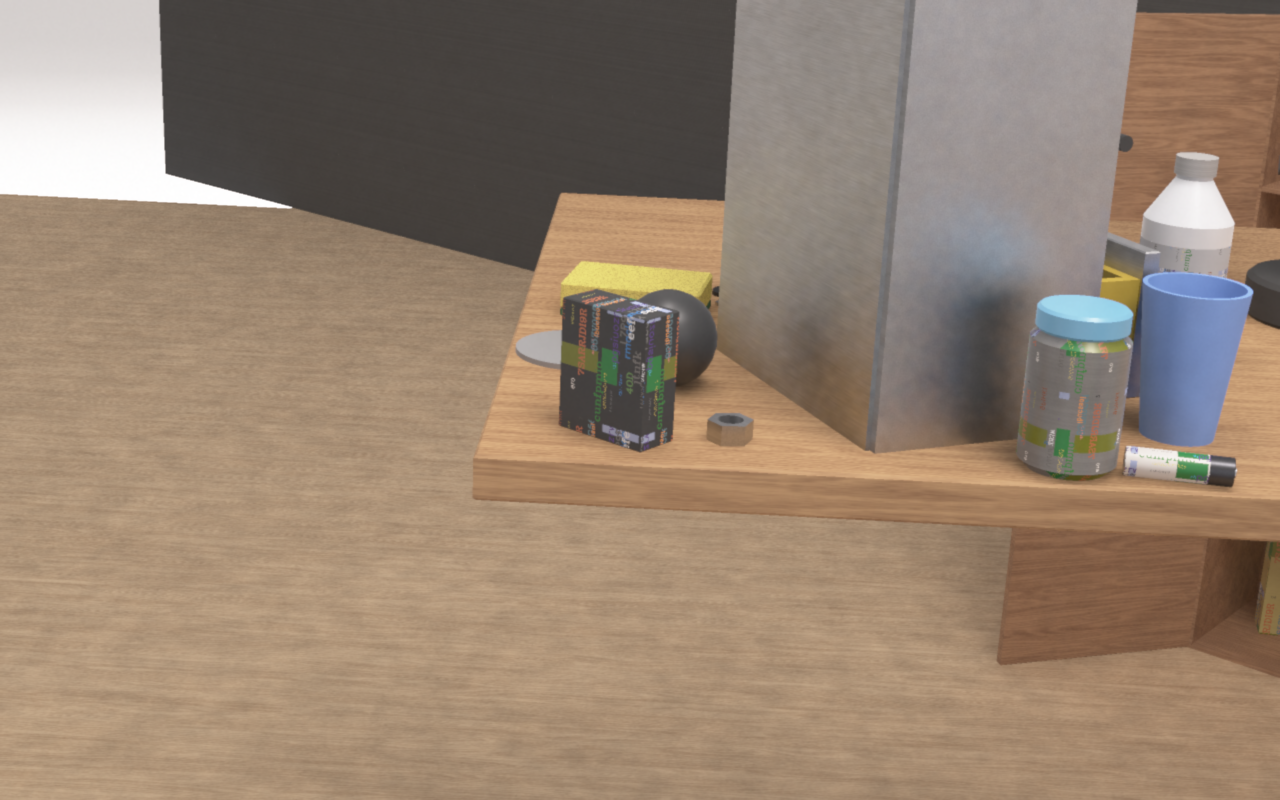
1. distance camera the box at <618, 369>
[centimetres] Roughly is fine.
113
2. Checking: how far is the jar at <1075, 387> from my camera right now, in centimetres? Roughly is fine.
109
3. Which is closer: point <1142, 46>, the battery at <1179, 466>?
battery at <1179, 466>
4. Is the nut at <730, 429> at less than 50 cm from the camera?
No
